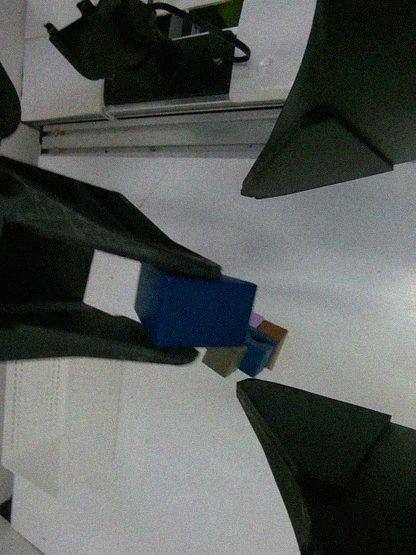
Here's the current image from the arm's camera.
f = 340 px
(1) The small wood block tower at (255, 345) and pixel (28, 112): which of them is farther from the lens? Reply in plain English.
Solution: Farther: pixel (28, 112)
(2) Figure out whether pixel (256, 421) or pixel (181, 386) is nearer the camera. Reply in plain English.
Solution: The nearer one is pixel (256, 421).
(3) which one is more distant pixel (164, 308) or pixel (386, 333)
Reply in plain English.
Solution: My answer is pixel (386, 333).
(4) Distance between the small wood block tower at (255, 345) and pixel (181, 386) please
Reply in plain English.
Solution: My estimate is 164 millimetres.
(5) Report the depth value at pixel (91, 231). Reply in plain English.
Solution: About 122 millimetres.
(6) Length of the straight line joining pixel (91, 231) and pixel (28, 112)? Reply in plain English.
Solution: Just about 586 millimetres.
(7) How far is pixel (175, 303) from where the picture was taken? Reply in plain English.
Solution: Somewhere near 126 millimetres.
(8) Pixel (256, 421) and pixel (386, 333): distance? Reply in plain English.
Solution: It's about 276 millimetres.
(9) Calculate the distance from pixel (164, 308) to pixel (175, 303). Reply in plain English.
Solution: I'd say 4 millimetres.
